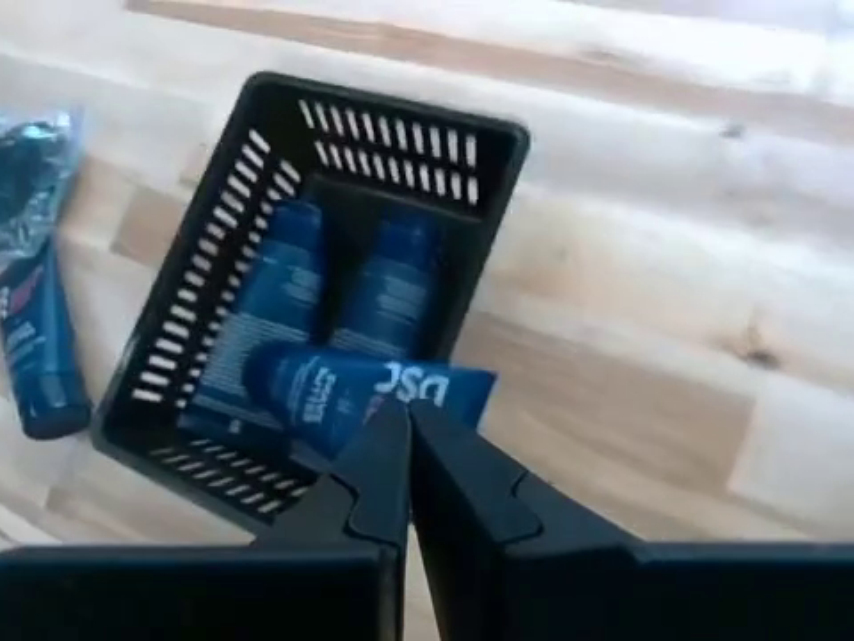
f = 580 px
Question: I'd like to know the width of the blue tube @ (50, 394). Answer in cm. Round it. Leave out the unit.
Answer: 3

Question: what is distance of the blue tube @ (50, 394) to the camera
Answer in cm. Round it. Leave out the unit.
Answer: 25

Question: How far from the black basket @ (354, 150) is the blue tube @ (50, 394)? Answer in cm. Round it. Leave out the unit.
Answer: 17

